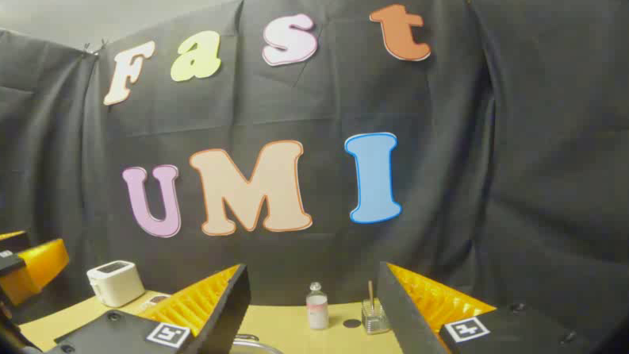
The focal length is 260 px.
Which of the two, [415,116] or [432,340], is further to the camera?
[415,116]

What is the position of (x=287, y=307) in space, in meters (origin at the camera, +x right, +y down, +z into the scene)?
(-0.095, 0.542, 0.812)

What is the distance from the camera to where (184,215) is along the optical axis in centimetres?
80.7

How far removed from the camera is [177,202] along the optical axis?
803 mm

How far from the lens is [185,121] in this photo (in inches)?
30.68

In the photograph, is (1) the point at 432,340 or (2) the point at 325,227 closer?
(1) the point at 432,340

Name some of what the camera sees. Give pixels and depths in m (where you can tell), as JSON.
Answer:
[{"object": "white appliance", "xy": [115, 282], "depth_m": 0.659}, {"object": "stick", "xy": [370, 292]}, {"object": "small bottle", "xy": [317, 306], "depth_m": 0.645}]

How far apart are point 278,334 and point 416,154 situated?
77.7 cm

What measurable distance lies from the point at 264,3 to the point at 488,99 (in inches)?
36.89

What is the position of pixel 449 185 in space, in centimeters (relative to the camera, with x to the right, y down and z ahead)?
(45.3, 3.7, 76.9)

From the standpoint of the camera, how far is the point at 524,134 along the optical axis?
1.924ft

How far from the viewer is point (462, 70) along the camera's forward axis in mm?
723

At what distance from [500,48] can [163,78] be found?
1.275 metres

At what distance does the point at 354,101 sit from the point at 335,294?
0.746 m

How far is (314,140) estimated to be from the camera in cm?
77.3

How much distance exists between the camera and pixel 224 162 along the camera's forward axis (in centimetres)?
78.2

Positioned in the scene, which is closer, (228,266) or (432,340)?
(432,340)

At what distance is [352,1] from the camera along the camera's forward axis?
721mm
